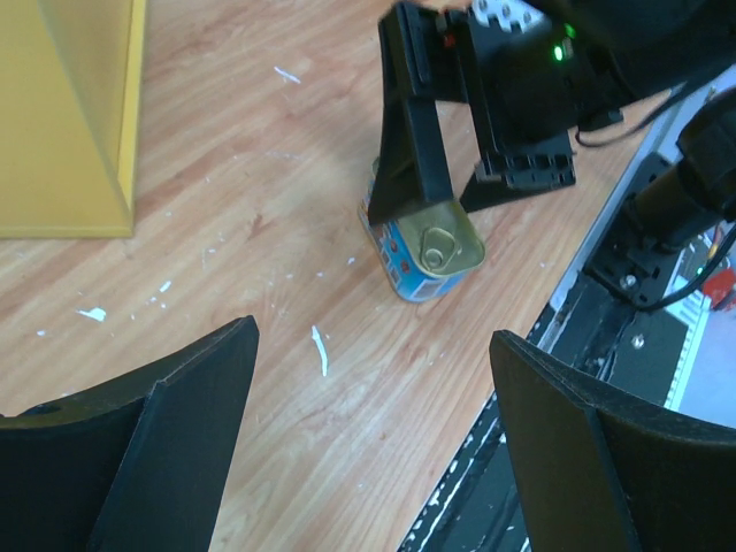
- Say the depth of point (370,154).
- It's roughly 378 millimetres from the lens.
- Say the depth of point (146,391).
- It's roughly 86 millimetres from the lens.
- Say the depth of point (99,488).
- It's roughly 67 millimetres from the lens.
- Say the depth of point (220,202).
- It's roughly 321 millimetres from the lens.
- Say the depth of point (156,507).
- It's roughly 85 millimetres from the lens.
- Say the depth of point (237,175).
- It's roughly 335 millimetres from the lens.
